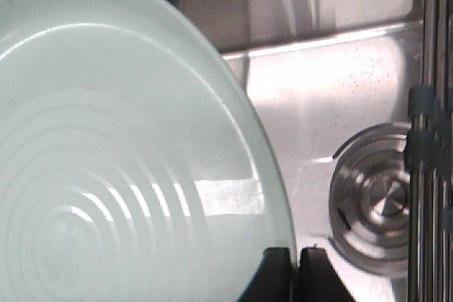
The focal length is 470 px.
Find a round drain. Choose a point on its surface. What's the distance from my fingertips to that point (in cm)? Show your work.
Where the fingertips would meet: at (297, 281), depth ≈ 12.0 cm
Round drain: at (369, 183), depth ≈ 43.6 cm
Ahead = object depth - fingertip depth = 43.6 - 12.0 = 31.6 cm
Right of the fingertips ≈ 6.7 cm
Down from the fingertips ≈ -1.2 cm
Distance = sqrt(ahead^2 + right^2 + down^2) = sqrt(31.6^2 + 6.7^2 + (-1.2)^2) = 32.3 cm
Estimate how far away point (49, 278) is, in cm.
17.5
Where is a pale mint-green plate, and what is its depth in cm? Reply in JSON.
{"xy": [139, 198], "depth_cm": 16.7}
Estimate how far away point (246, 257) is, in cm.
15.3
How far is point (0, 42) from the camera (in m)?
0.18
